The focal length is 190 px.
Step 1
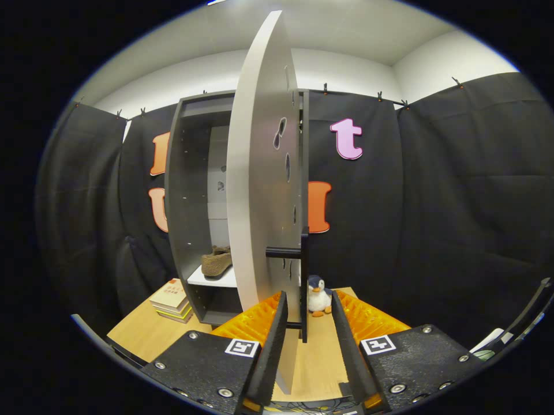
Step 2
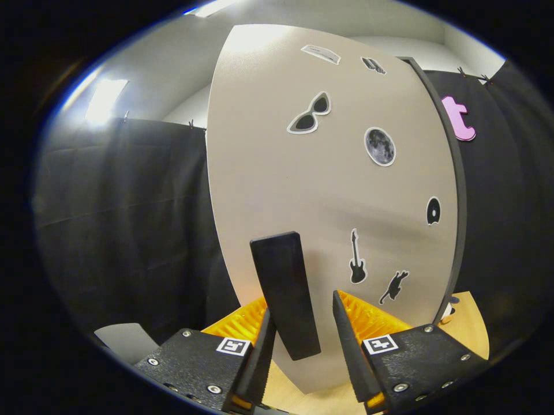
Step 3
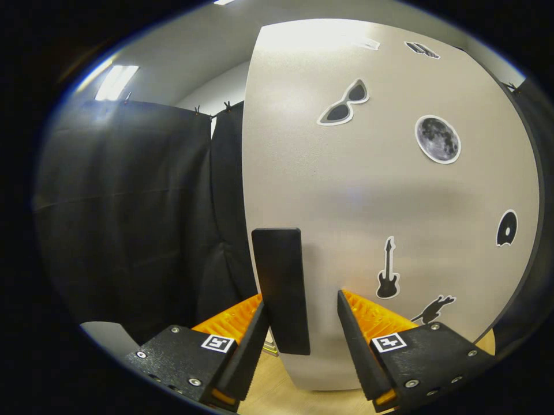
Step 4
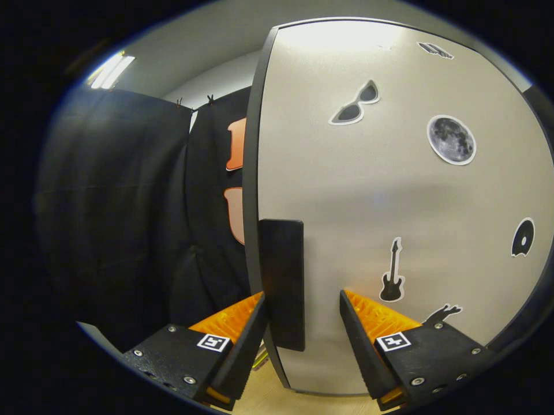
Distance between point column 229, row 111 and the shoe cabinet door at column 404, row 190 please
101.7 cm.
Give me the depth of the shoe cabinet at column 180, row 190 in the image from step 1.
51.3 cm.
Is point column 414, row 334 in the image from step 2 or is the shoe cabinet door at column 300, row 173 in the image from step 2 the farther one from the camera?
The shoe cabinet door at column 300, row 173 in the image from step 2.
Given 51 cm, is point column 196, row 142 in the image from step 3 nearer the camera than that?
No.
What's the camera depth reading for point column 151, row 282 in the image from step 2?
78.1 cm.
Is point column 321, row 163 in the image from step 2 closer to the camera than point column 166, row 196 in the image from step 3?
Yes.
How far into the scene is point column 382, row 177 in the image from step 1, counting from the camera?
95.7 cm.
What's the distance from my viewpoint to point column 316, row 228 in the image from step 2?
14.1 cm.
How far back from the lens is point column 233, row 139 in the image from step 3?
98.8 cm.
